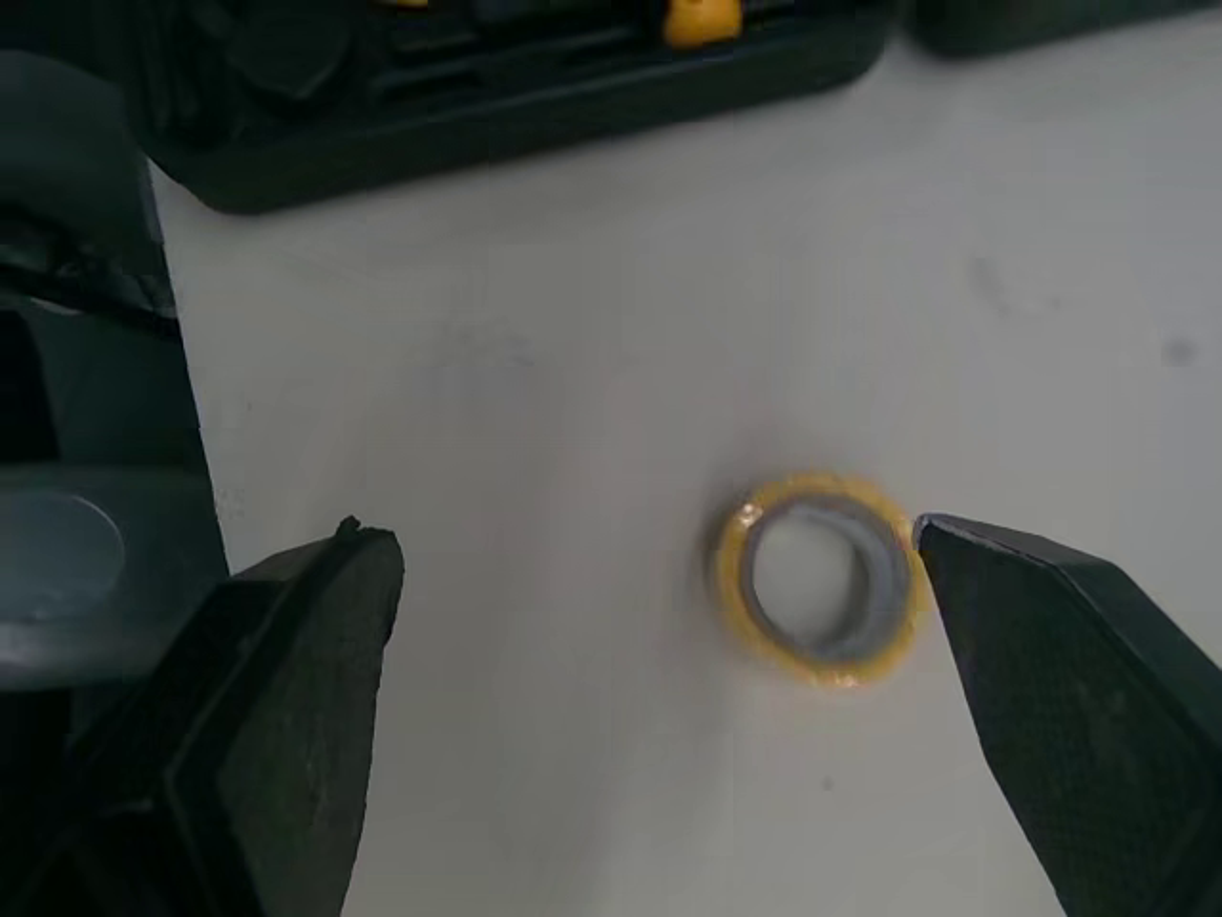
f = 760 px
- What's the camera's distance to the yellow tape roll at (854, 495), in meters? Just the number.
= 0.167
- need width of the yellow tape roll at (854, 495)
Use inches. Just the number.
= 1.9
